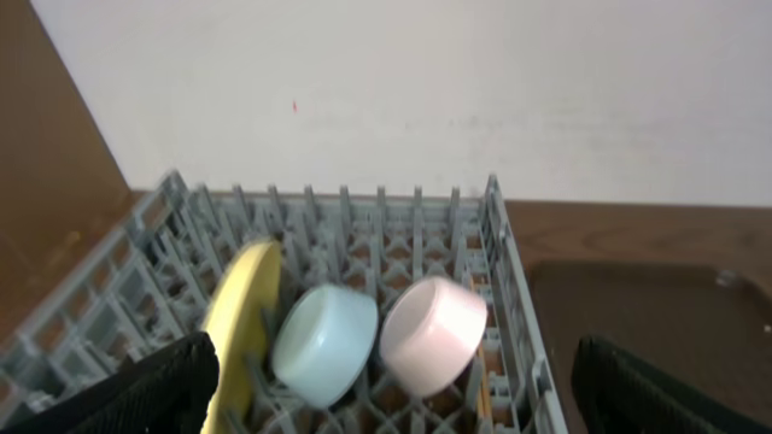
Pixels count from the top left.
If the end effector travels 400 mm straight along where it's pointed, does it stop short of the small white bowl @ (326, 338)? Return a boolean. Answer: False
Do I correct left or right to get aligned with the small white bowl @ (326, 338)? Answer: To grasp the small white bowl @ (326, 338), the jaws have to slide left.
